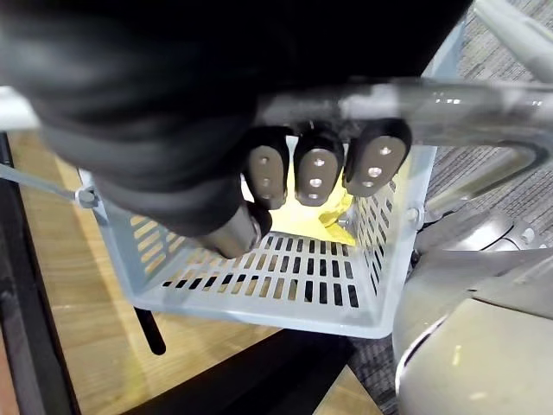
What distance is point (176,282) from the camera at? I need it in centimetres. ~32 centimetres
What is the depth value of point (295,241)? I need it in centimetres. ~39 centimetres
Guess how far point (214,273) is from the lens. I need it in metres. ~0.34 metres
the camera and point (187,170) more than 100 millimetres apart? Nope
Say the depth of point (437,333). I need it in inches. ~6 inches
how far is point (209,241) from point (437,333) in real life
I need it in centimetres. ~15 centimetres
